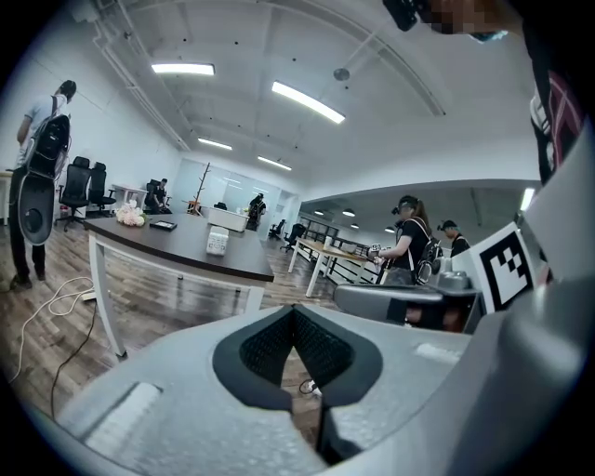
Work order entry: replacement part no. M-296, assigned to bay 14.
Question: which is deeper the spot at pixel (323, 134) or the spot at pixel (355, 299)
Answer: That would be the spot at pixel (323, 134).

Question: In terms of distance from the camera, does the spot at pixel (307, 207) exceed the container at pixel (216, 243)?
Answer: Yes.

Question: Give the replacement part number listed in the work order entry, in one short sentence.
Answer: The replacement part number is M-296.

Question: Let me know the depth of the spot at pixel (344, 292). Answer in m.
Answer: Estimated at 0.13 m.

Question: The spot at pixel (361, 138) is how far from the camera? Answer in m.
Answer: 2.74 m.

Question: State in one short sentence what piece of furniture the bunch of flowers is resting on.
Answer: The flowers are on the dark-topped table with white legs.

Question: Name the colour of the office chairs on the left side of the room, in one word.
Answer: Black

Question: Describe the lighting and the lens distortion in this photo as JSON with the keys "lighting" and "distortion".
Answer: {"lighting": "indoor, overhead ceiling lights", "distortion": "strong fisheye"}

